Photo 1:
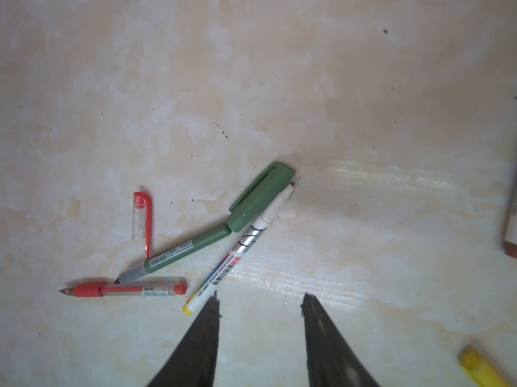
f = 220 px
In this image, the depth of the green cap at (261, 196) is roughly 147 mm.
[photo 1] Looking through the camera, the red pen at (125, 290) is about 194 mm away.
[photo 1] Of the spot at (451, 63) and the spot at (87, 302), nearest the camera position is the spot at (451, 63).
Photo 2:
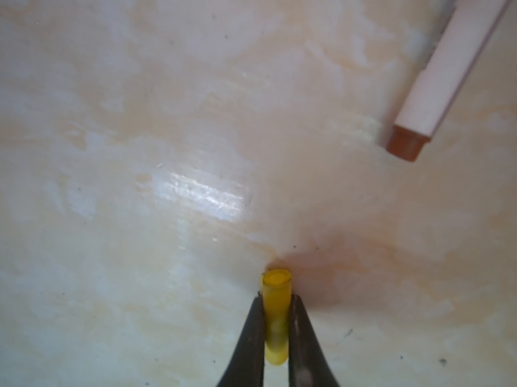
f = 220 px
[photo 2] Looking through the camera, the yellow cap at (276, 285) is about 85 mm away.
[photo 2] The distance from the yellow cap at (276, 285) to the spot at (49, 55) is 108 mm.
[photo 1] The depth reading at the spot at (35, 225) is 218 mm.
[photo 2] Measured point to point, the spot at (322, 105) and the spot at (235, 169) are 36 mm apart.
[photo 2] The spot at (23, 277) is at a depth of 124 mm.
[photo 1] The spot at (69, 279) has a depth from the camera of 217 mm.
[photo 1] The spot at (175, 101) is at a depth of 161 mm.
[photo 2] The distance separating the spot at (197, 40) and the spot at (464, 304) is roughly 135 mm.
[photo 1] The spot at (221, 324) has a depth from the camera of 181 mm.
